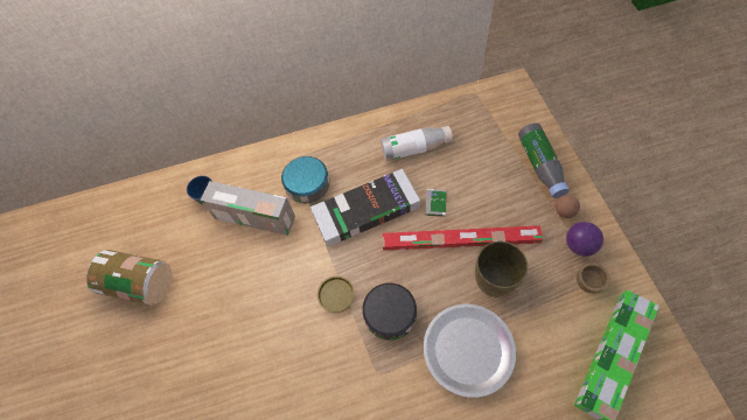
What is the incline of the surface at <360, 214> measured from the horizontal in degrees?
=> about 0°
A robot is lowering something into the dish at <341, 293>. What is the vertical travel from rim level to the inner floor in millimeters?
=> about 7 mm
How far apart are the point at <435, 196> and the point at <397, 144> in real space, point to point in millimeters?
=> about 119 mm
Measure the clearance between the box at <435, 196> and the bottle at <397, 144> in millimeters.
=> about 73 mm
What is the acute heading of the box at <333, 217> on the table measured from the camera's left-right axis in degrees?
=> about 24°
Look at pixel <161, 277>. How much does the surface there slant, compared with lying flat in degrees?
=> about 90°
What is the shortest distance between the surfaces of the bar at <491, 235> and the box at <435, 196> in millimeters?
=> about 33 mm
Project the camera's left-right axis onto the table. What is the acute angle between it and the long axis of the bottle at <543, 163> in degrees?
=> about 76°
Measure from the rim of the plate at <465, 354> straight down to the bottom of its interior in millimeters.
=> about 12 mm
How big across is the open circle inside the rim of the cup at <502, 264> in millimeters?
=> about 73 mm
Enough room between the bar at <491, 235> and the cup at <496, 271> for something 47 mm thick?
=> nope
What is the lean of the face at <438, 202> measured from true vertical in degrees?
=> about 90°
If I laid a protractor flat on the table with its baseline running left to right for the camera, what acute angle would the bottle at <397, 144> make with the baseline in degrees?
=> about 14°
